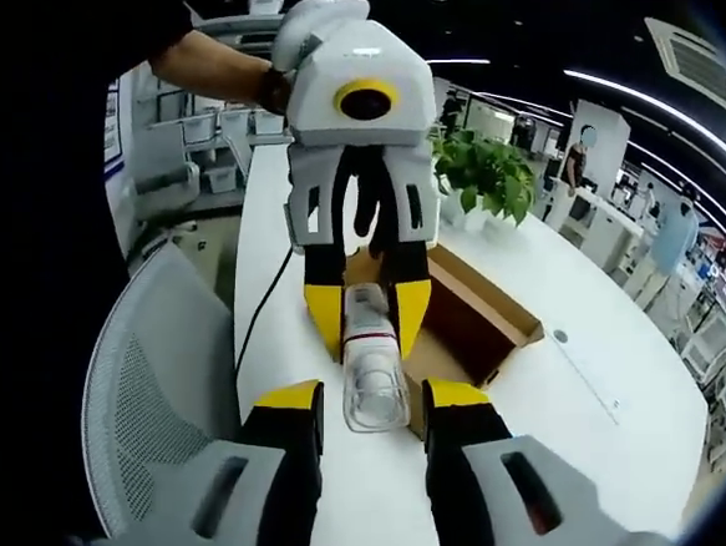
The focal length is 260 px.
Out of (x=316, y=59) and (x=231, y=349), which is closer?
(x=316, y=59)

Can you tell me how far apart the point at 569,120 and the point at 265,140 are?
18.796 feet

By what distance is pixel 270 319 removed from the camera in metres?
0.407

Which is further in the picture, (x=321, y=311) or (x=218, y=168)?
(x=218, y=168)

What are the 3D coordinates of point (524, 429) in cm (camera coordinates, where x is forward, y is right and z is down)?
(27.9, 23.4, 23.2)

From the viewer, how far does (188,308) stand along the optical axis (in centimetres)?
29.6

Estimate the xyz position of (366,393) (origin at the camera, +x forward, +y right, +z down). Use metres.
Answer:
(0.099, 0.001, 0.049)

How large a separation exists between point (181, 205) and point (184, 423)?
1.735 meters

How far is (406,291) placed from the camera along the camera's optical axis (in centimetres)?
14.0

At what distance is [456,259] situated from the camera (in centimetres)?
53.0

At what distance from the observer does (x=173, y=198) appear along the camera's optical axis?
145.0 centimetres

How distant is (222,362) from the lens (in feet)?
1.056

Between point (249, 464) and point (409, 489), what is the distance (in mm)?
276

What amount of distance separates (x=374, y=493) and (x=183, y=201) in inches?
75.08

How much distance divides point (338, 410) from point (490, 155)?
650mm

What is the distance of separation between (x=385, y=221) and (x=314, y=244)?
45 mm

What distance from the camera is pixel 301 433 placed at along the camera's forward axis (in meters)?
0.069

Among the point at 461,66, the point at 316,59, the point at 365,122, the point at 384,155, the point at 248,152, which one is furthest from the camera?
the point at 461,66

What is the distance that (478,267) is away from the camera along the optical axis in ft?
1.983

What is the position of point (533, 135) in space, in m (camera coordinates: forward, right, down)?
(4.286, 3.741, -3.033)

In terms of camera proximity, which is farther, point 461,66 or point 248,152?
point 461,66

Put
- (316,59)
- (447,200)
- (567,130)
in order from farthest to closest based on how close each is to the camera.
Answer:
(567,130)
(447,200)
(316,59)

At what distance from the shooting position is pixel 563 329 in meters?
0.448
